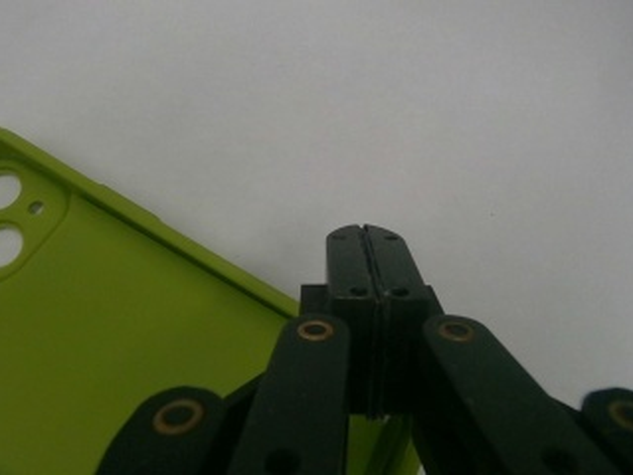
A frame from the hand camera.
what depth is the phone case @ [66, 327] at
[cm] Around 11.2 centimetres
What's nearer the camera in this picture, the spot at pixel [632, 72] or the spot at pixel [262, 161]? The spot at pixel [262, 161]
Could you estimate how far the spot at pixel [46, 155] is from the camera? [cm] Around 12.3 centimetres
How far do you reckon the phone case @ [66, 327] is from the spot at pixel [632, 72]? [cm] Around 20.4 centimetres
